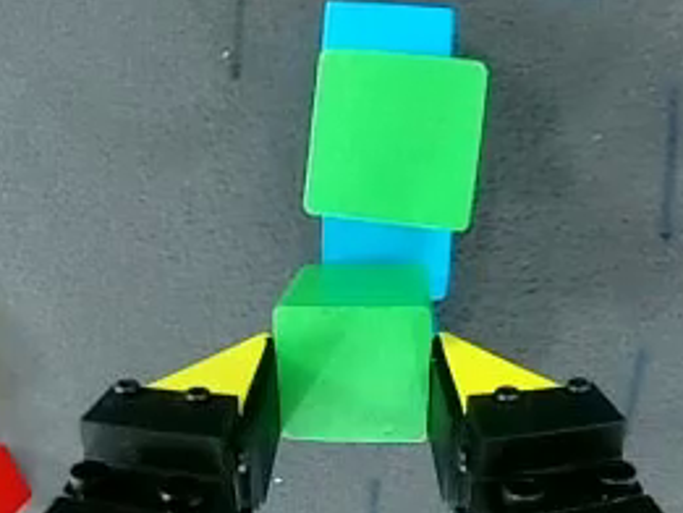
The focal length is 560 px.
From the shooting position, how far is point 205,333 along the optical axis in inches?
6.78

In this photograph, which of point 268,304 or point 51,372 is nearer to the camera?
point 268,304

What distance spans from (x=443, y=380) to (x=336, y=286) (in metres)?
0.028

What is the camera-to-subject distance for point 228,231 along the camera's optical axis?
0.162m

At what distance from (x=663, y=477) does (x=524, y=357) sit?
0.079m

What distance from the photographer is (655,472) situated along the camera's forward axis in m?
0.165

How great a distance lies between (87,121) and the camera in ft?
0.529

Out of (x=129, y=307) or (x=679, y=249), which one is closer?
(x=679, y=249)

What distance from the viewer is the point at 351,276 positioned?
11.4 centimetres

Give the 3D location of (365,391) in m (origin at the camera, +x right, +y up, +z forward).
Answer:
(0.004, -0.025, 0.102)

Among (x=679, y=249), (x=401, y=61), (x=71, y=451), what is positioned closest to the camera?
(x=401, y=61)

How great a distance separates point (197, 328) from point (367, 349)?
8.8cm

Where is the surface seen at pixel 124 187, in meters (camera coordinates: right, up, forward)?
(-0.068, 0.020, 0.164)

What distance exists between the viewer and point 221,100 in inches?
6.02

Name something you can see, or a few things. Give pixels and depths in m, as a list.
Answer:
- held cube [351,336]: 0.099 m

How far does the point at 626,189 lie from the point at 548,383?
0.284 ft

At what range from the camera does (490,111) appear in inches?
5.63

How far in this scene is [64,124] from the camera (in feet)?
0.534
